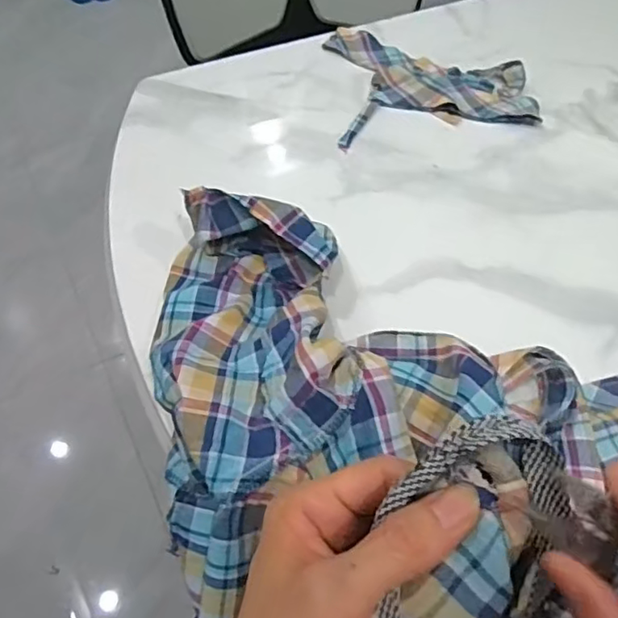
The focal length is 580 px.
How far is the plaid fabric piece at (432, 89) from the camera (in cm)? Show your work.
Opposite edges: (337, 144), (540, 116)
Actual size ~ 24.9 cm
Apparent size = sqrt((540 - 337)**2 + (144 - 116)**2) = 205 px
Distance from the camera = focal length * actual size / apparent size = 580 * 24.9 / 205 = 70.4 cm
